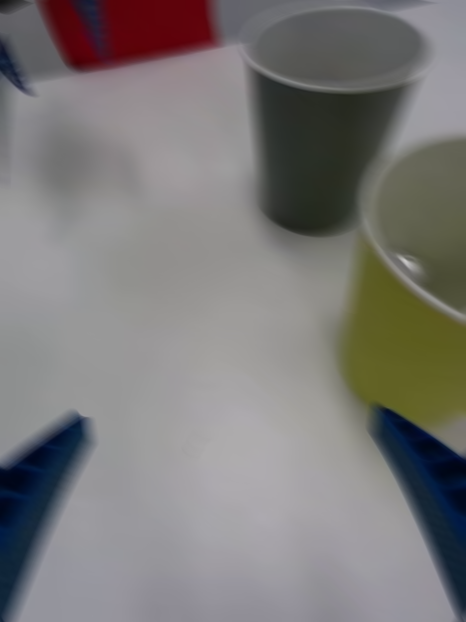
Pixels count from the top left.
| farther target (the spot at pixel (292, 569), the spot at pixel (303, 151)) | the spot at pixel (303, 151) |
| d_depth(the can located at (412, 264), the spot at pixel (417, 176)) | 57 millimeters |
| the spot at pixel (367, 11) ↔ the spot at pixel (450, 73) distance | 452 millimeters |
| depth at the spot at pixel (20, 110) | 791 millimeters |
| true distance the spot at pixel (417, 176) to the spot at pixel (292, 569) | 375 millimeters |
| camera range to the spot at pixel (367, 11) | 470 millimeters |
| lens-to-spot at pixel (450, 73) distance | 790 millimeters |
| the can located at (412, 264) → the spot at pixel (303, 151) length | 181 millimeters |
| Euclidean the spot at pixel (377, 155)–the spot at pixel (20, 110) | 736 millimeters |
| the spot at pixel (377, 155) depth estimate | 468 millimeters |
